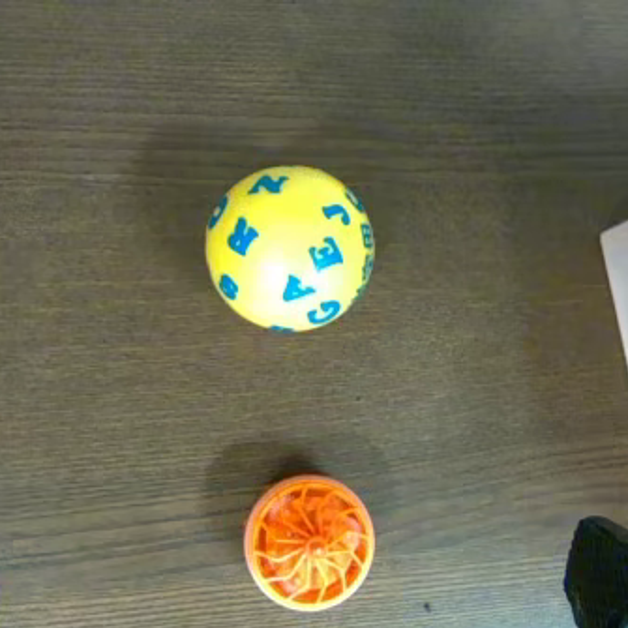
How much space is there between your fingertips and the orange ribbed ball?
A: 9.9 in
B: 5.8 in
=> B
